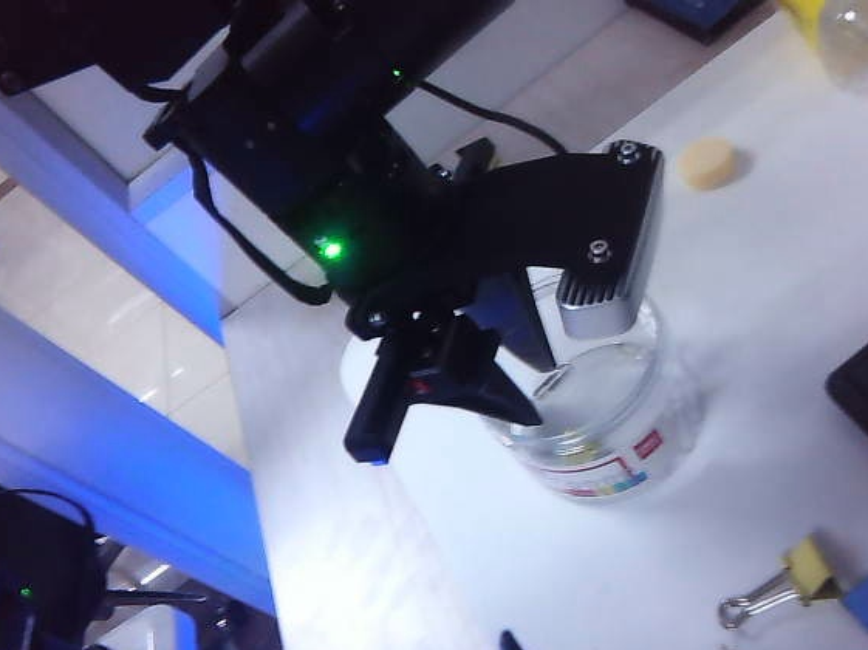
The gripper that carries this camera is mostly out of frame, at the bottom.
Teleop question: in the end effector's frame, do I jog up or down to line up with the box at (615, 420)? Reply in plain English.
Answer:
In the tool frame, the vertical direction toward the box at (615, 420) is down.
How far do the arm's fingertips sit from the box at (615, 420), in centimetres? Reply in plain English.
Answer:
The Euclidean distance from the gripper fingertips to the box at (615, 420) is 22.6cm.
